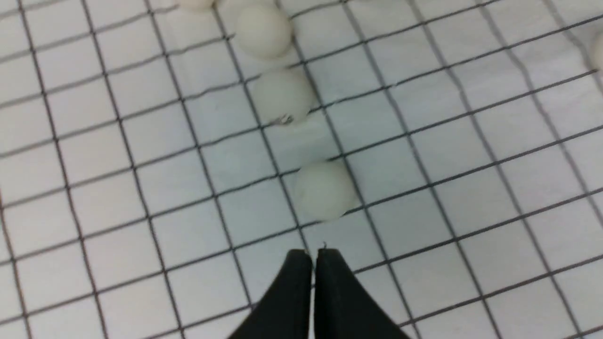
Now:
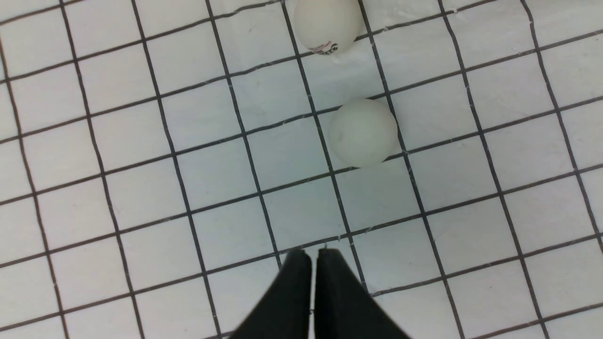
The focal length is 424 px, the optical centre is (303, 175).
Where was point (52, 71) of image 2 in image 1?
[33, 150]
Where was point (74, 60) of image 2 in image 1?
[54, 139]
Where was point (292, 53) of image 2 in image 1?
[255, 125]
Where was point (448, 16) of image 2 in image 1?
[389, 89]
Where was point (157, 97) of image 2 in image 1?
[132, 167]
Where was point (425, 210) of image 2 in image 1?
[389, 257]
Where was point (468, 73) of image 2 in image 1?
[412, 135]
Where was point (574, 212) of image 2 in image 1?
[521, 253]
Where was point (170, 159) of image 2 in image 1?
[146, 222]
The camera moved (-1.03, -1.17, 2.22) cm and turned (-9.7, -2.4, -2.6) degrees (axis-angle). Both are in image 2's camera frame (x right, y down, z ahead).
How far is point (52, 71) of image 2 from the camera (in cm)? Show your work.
Same point in image 1: (33, 150)
Lens distortion: small
Without the rotation = (33, 150) rotated by (9.7, 2.4, 2.6) degrees = (54, 66)
Parallax in y = 66 - 71 = -5 px, too small to triangulate
Depth ≈ 28.5 cm
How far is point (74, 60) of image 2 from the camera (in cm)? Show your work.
Same point in image 1: (54, 139)
Lens distortion: small
Without the rotation = (54, 139) rotated by (9.7, 2.4, 2.6) degrees = (74, 56)
Parallax in y = 56 - 60 = -4 px, too small to triangulate
Depth ≈ 28.5 cm
